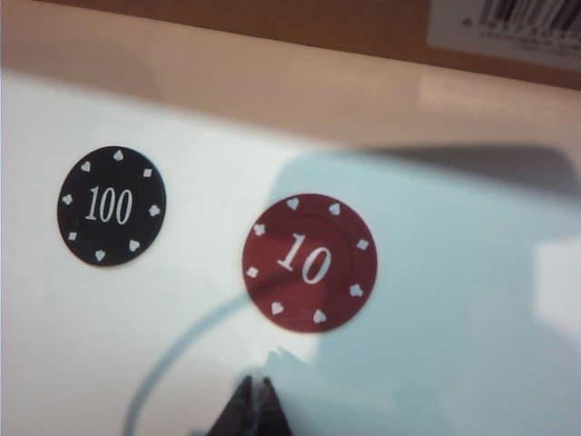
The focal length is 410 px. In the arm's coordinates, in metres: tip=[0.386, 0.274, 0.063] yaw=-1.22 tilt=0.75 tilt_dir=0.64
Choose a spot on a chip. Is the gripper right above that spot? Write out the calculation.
Chip: pixel (310, 262)
Going straight down, the gripper lands at: (282, 362)
Error right in the picture ≈ 0.008 m
Error up in the picture ≈ 0.028 m
Picture right, in the arm's axes = (cos(yaw), sin(yaw)) = (cos(-1.22), sin(-1.22)) = (0.344, -0.939)
Picture up, in the arm's axes = (-sin(yaw), cos(yaw)) = (0.939, 0.344)
Move = error right × picture right + error up × picture up = 0.008 × (0.344, -0.939) + 0.028 × (0.939, 0.344) = (0.029, 0.002) m
Goal = tip + move = (0.386, 0.274) + (0.029, 0.002) = (0.415, 0.276) m
Length of the move = √(0.029² + 0.002²) = 0.029 m
Lined up (within 0.02 m)? 0.029 ≥ 0.02, so no
